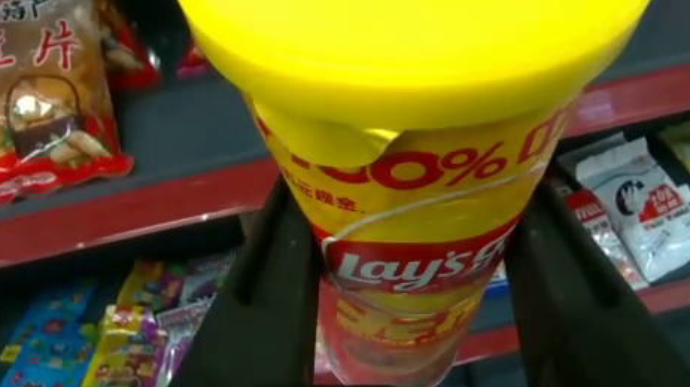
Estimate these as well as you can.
Operator: pixel (78, 366) or pixel (27, 237) nearer to camera
Robot: Pixel (27, 237)
Operator: pixel (446, 215) or pixel (669, 39) nearer to camera
Robot: Pixel (446, 215)
Operator: pixel (347, 165) or pixel (85, 115) nearer to camera
Robot: Pixel (347, 165)
